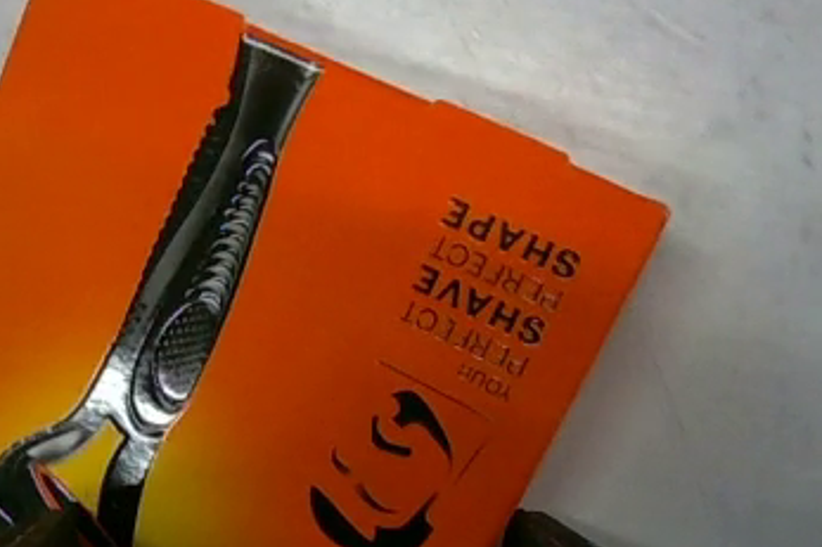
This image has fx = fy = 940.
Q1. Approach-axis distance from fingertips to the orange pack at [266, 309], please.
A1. I'd say 0.016 m.

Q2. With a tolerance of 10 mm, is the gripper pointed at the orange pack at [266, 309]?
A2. No.

